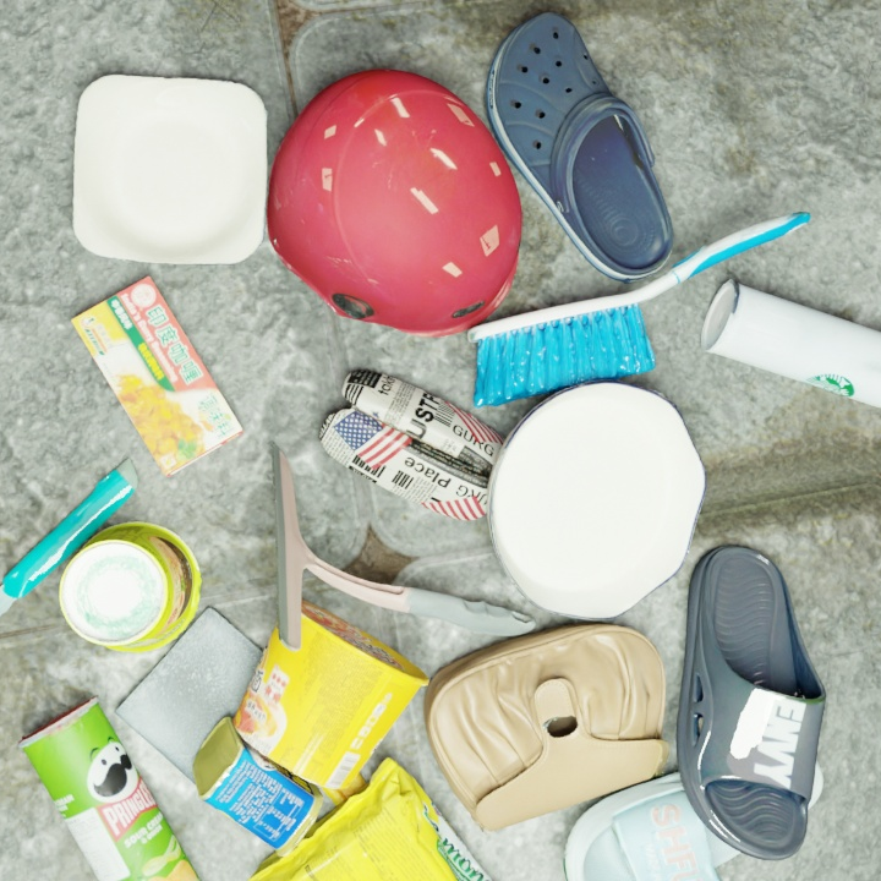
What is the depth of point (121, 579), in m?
0.84
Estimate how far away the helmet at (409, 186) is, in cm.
94.1
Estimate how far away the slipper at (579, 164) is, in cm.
98.5
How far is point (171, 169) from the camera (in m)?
0.96
